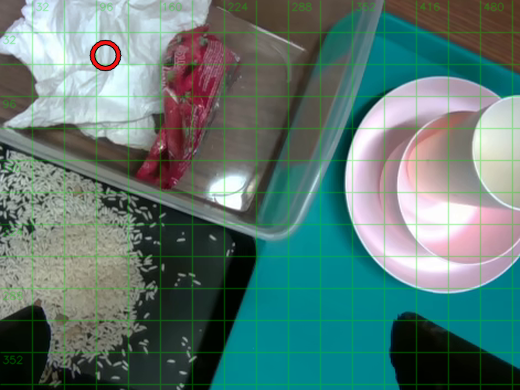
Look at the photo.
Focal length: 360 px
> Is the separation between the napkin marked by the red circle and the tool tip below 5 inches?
no
